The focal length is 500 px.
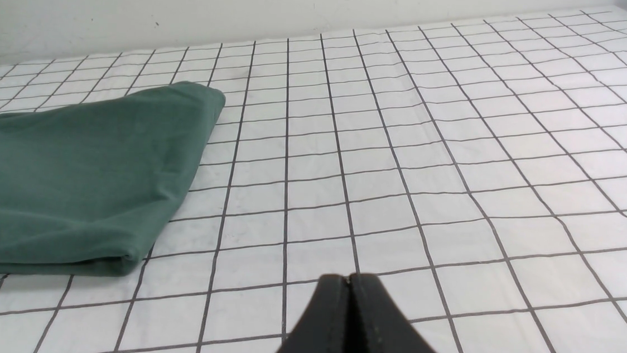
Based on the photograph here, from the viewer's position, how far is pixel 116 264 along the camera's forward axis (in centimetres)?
34.8

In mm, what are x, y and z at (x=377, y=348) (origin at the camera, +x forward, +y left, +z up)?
(82, -10, -28)

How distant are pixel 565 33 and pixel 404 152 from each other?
374mm

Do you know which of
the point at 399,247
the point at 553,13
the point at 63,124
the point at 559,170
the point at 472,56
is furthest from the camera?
the point at 553,13

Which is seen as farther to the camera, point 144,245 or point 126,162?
point 126,162

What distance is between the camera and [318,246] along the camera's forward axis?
0.355 metres

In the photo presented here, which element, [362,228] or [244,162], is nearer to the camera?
[362,228]

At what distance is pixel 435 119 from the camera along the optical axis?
49.7cm

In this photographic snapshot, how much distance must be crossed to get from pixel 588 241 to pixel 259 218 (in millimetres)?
232

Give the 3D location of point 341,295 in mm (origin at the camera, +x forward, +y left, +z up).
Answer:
(102, -6, -24)

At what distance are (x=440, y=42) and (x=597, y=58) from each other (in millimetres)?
192

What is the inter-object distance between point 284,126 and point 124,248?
219 mm

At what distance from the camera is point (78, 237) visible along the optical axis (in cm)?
34.8

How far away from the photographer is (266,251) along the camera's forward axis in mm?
356

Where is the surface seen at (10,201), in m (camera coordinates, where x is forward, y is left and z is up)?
(0.368, 0.214, -0.018)

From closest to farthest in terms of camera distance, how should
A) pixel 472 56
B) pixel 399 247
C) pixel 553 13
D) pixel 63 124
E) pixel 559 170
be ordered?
1. pixel 399 247
2. pixel 559 170
3. pixel 63 124
4. pixel 472 56
5. pixel 553 13

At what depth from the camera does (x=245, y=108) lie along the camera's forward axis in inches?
21.75

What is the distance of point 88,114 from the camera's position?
1.579 ft

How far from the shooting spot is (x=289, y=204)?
400 millimetres

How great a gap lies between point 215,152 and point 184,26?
342mm

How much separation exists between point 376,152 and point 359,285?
354 mm

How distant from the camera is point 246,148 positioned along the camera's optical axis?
478 millimetres

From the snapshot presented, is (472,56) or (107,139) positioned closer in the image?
(107,139)
